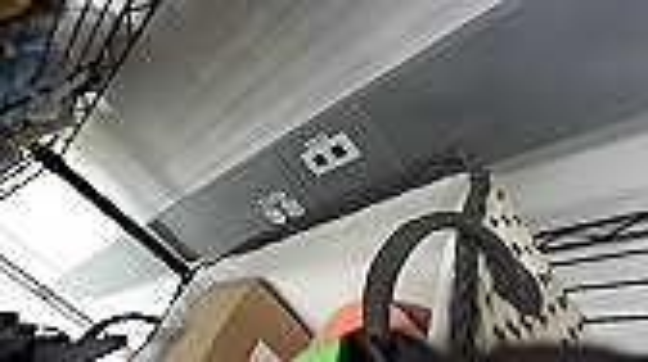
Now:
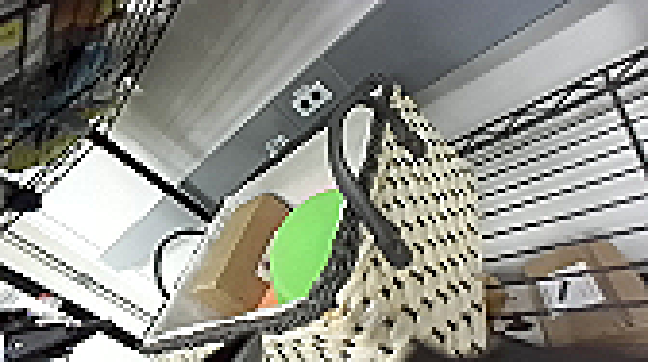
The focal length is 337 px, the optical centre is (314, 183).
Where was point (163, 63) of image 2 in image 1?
[139, 79]
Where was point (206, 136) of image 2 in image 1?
[185, 173]
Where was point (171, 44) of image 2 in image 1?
[149, 56]
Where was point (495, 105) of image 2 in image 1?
[594, 193]
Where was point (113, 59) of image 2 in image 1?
[54, 72]
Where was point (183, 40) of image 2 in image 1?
[165, 53]
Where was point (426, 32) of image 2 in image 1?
[523, 87]
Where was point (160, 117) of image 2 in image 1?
[131, 143]
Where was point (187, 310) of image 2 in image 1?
out of view
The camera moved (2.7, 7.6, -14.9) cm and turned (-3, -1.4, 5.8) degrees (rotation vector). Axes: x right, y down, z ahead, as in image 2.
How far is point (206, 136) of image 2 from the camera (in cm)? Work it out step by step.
In image 1: (185, 173)
Lens distortion: small
Without the rotation = (185, 173) rotated by (3, 1.4, -5.8) degrees = (193, 168)
Disparity in y = 168 - 136 = 32 px
Pixels from centre = 168 - 183 = -15 px
Depth = (focal length * move down - pixels from centre * move ahead) / disparity = (337 * 7.6 - (-15) * (-14.9)) / 32 = (2561.2 - 223.5) / 32 = 2337.7 / 32 = 73.1 cm
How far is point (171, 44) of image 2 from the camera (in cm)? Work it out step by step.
In image 1: (149, 56)
Lens distortion: small
Without the rotation = (149, 56) rotated by (3, 1.4, -5.8) degrees = (143, 54)
Disparity in x = 143 - 171 = -28 px
Pixels from centre = 143 - 314 = -171 px
Depth = (focal length * move right - pixels from centre * move ahead) / disparity = (337 * 2.7 - (-171) * (-14.9)) / (-28) = (909.9 - 2547.9) / (-28) = -1638 / (-28) = 58.5 cm
